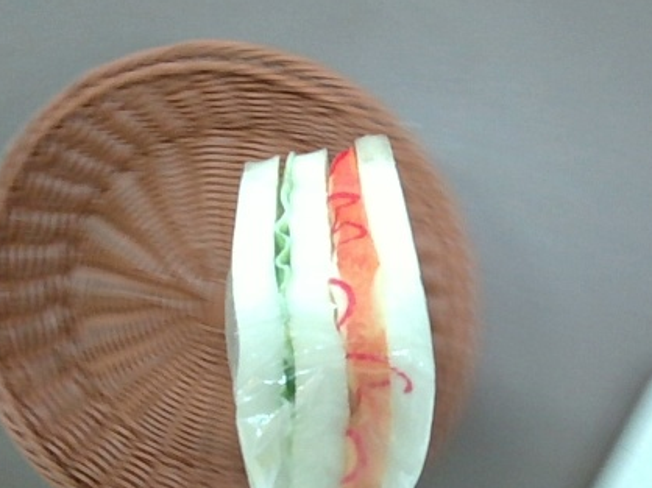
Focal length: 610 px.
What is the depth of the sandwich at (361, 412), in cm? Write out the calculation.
True size ≈ 4.8 cm
Opposite edges: (238, 424), (434, 406)
Apparent size = √((434 − 238)² + (424 − 406)²) = 197 px
Depth = focal length × true size / apparent size = 610 × 4.8 / 197 = 14.9 cm
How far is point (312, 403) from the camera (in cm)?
14.6
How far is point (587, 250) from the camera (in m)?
0.37
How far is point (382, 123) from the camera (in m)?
0.32
